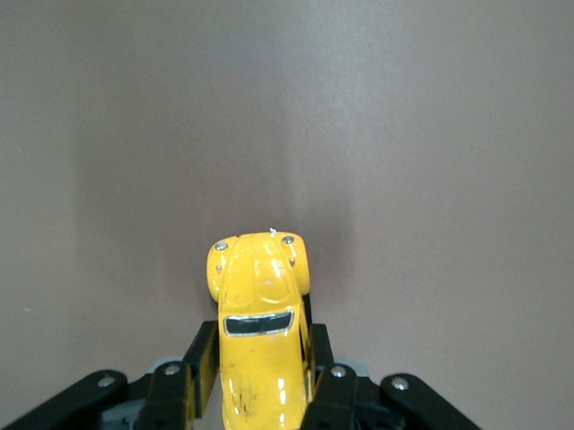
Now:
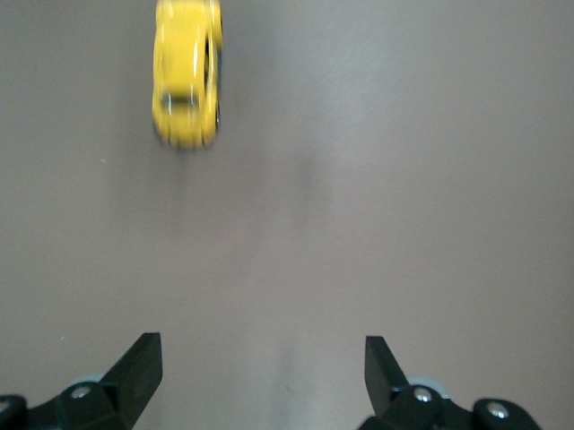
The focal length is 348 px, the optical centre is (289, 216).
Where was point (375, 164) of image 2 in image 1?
[423, 254]
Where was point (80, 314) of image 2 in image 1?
out of view
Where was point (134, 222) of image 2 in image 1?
hidden
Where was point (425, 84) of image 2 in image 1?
[482, 119]
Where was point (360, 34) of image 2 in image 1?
[374, 59]
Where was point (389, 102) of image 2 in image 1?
[432, 156]
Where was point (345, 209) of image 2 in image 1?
[388, 328]
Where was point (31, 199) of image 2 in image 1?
out of view
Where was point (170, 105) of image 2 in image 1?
moved
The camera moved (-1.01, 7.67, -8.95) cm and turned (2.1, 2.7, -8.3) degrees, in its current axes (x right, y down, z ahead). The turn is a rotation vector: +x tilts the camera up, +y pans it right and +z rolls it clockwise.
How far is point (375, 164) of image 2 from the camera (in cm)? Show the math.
Match in image 1: (423, 254)
Lens distortion: small
With the camera's turn undone = (423, 254) rotated by (-2.1, -2.7, 8.3) degrees = (398, 284)
Disparity in y = 284 − 164 = 120 px
Pixels from centre = 284 − 216 = 68 px
Depth = (focal length × move down − pixels from centre × move ahead) / disparity = (348 × 7.67 − 68 × (-8.95)) / 120 = (2669.16 − (-608.6)) / 120 = 3277.76 / 120 = 27.3 cm
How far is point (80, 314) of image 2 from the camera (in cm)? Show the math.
Match in image 1: out of view, so can't triangulate
Estimated depth ≈ 25.2 cm
